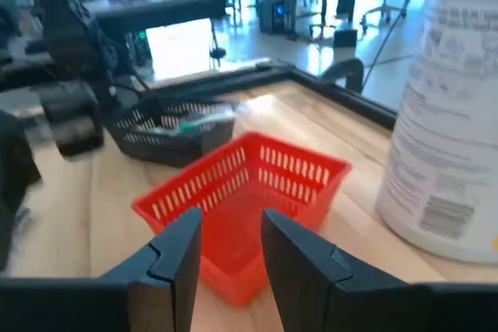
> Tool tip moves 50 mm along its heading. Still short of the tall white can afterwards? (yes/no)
Yes
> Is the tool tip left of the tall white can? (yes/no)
Yes
